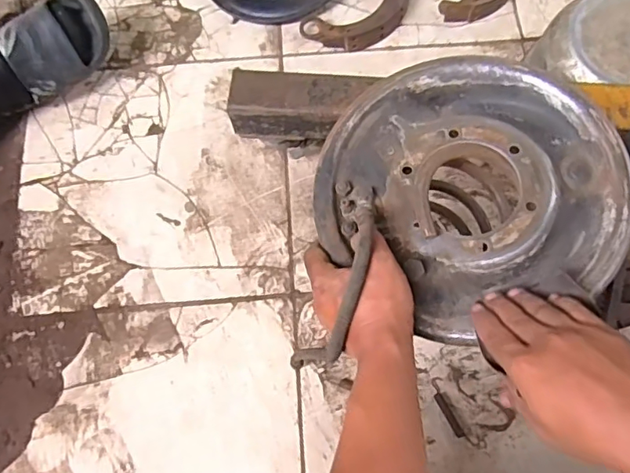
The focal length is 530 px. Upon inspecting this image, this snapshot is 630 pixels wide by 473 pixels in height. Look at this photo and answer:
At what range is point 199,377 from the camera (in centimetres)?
71.9

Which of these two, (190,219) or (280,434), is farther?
(190,219)

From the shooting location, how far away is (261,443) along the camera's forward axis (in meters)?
0.69

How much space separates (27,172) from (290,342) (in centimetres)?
47.3

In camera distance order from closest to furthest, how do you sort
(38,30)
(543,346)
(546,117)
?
1. (543,346)
2. (546,117)
3. (38,30)

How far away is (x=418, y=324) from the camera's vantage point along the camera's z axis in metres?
0.43

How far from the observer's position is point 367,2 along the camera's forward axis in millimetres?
895

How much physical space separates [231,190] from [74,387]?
0.34 meters

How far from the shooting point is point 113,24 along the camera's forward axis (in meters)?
0.91

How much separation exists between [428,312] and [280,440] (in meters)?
0.35

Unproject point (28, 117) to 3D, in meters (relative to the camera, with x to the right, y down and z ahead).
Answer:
(-0.444, -0.185, 0.853)

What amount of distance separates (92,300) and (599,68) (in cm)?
76.8

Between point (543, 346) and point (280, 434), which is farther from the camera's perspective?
point (280, 434)

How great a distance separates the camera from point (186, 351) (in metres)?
0.73

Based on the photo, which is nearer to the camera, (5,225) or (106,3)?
(5,225)

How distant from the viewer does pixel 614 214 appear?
42.8cm

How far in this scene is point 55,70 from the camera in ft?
2.61

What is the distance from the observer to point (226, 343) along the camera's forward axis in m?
0.73

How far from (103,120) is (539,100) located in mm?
656

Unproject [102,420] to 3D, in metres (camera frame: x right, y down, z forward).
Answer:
(-0.275, 0.239, 0.708)

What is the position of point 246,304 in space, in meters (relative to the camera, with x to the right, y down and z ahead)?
(-0.094, 0.095, 0.747)

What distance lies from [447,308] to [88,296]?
536 mm

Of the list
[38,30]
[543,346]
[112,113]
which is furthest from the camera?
[112,113]
